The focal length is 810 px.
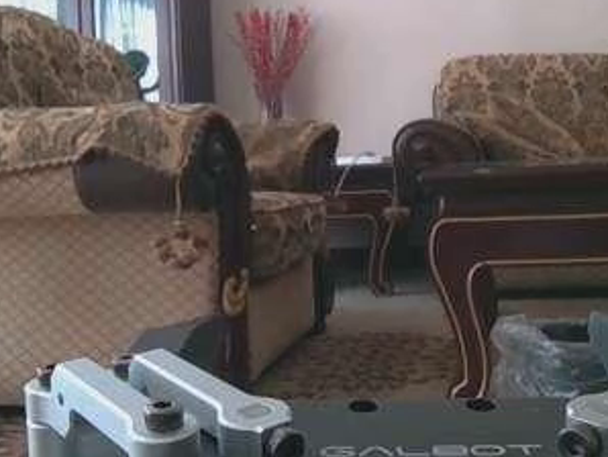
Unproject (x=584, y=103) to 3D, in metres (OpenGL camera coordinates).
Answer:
(1.176, 0.523, -3.264)

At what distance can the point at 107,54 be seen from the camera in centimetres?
246.5

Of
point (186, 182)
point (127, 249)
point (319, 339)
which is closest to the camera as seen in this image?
point (186, 182)

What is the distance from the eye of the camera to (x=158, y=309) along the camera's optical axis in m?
1.68

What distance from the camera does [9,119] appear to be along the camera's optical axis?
1.63 m

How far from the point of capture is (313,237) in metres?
2.13

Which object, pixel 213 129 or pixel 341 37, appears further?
pixel 341 37

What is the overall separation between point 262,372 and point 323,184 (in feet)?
2.41

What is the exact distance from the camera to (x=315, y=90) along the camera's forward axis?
387.3 cm

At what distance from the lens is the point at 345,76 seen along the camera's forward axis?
3.83 meters

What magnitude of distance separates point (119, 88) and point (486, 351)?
1427mm

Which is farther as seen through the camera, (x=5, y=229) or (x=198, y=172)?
(x=5, y=229)

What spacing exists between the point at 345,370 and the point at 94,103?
1.01 metres

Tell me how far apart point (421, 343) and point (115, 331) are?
3.108ft

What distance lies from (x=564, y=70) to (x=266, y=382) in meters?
2.04

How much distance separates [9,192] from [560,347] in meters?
1.07

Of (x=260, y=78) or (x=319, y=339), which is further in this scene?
(x=260, y=78)

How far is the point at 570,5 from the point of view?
3532mm

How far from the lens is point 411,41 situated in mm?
3735

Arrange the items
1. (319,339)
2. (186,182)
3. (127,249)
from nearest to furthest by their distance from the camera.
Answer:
(186,182)
(127,249)
(319,339)

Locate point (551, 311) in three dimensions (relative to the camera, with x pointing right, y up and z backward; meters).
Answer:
(0.818, -0.272, -2.638)

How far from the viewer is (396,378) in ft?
6.52

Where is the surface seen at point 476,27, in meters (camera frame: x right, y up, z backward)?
(0.806, 0.939, -3.651)
